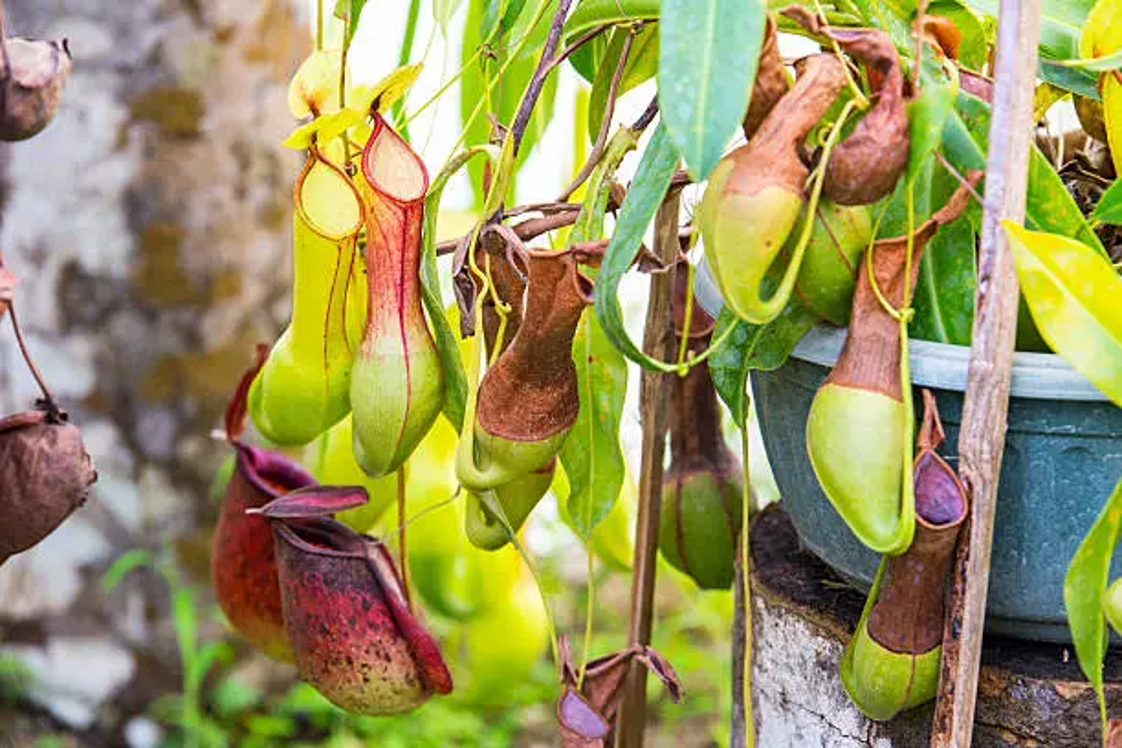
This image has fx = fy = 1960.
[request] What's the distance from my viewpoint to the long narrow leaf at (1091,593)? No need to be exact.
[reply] around 0.61 meters
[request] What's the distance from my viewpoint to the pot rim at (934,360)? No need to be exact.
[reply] around 0.66 meters
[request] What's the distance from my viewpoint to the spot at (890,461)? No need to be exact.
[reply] around 0.63 meters
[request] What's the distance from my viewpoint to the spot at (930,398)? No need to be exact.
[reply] around 0.65 meters
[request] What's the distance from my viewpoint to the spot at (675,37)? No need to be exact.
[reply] around 0.60 meters
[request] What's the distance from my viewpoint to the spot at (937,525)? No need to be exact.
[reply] around 0.64 meters
